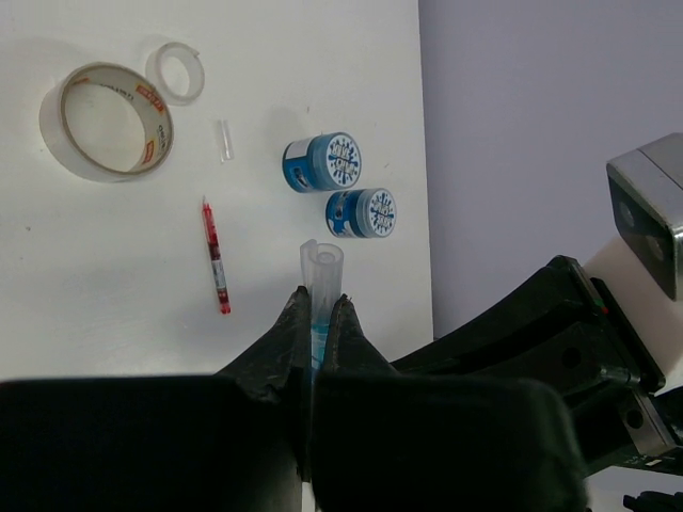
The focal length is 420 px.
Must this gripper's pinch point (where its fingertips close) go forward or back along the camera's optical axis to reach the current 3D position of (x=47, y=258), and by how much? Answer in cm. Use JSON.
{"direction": "forward", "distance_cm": 17.1}

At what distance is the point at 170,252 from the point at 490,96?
581 millimetres

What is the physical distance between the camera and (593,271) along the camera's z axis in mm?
177

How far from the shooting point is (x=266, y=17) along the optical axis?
1.542 feet

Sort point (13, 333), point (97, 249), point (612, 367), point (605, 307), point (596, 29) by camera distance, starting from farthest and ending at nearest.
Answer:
point (596, 29), point (97, 249), point (13, 333), point (605, 307), point (612, 367)

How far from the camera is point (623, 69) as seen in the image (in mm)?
584

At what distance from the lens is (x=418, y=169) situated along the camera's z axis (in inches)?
28.77

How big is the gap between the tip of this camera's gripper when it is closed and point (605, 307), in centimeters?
11.0

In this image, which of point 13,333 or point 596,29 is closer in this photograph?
point 13,333

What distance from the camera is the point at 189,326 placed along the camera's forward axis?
414 mm

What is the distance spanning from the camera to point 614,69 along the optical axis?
591mm

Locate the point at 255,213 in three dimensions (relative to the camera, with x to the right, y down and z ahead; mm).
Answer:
(-96, -52, 470)

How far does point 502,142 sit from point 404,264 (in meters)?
0.263

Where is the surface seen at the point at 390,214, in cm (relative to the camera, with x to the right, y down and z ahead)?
(6.3, -5.9, 54.8)

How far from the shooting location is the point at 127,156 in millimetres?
362

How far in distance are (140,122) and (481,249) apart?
590 mm

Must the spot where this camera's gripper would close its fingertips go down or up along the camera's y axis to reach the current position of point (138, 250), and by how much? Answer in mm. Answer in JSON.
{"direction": "up", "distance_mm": 25}

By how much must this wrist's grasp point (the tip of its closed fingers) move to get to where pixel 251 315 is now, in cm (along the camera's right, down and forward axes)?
(-9.5, 4.5, 32.1)

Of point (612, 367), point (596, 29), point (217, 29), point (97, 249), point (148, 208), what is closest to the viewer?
point (612, 367)

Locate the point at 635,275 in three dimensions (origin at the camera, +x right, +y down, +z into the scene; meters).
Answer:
(0.115, 0.006, 0.162)

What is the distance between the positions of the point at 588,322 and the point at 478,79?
0.661 meters

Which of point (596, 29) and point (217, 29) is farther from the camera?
point (596, 29)

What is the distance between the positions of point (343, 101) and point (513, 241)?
1.235 ft

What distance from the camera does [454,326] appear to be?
31.99 inches

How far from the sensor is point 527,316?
0.167 m

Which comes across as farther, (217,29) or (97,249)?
(217,29)

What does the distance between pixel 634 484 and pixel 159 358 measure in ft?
2.201
